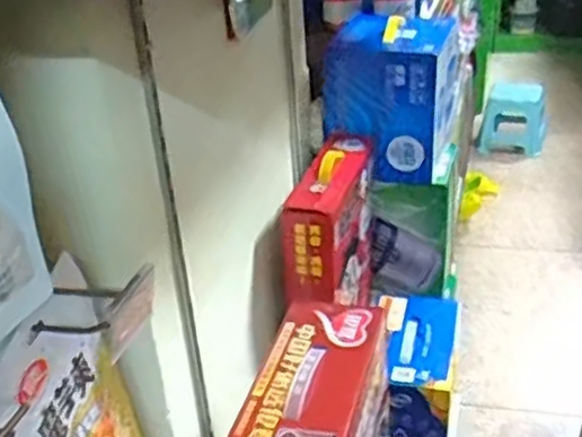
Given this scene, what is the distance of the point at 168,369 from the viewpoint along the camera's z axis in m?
0.750

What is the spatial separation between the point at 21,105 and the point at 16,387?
228 millimetres

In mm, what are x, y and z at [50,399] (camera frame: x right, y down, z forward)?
(-171, 128, 535)

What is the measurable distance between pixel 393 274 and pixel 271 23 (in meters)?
0.541

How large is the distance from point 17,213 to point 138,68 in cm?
21.9

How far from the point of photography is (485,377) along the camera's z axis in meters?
2.196

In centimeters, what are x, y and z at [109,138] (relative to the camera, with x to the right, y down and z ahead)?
(-14.7, -6.4, 63.8)

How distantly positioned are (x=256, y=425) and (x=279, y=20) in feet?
1.669

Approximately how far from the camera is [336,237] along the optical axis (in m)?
1.005

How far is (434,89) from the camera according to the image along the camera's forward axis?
1145mm

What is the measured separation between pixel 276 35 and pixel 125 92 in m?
0.368

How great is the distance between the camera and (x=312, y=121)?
3.876 feet

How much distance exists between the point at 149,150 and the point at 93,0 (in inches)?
5.14

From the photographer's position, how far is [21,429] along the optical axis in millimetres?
500

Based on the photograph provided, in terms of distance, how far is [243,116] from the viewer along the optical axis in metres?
0.922

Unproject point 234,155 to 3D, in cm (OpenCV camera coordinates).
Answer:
(-6.7, -7.2, 91.8)

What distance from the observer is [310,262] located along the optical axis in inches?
39.32

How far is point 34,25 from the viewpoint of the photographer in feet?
1.925
